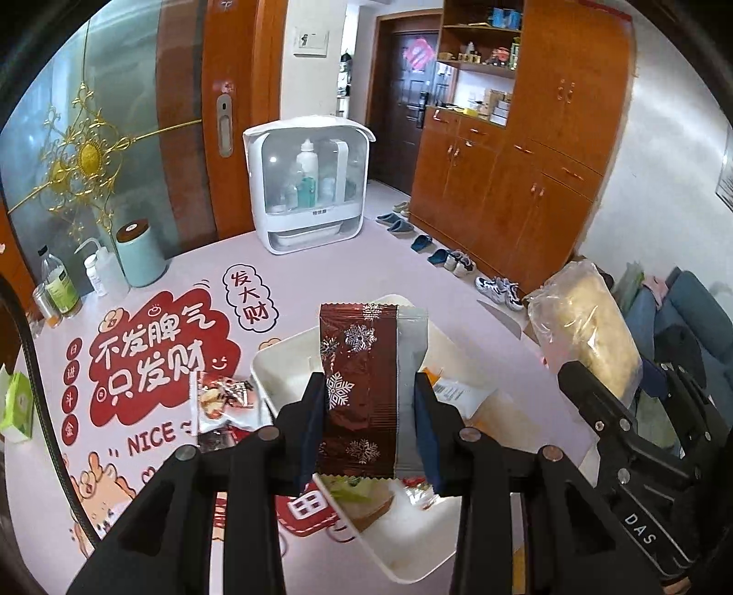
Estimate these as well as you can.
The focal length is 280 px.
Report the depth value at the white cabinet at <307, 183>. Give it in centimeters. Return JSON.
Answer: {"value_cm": 55.7}
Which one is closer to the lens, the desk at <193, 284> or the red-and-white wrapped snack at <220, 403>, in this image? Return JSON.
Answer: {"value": "red-and-white wrapped snack"}
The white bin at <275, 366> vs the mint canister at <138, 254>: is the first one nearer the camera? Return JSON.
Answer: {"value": true}
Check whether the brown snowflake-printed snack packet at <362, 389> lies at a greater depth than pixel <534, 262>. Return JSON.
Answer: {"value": false}
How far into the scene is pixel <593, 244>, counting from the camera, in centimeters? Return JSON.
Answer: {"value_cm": 134.9}
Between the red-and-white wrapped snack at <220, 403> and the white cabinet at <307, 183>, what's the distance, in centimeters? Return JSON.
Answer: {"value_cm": 46.7}
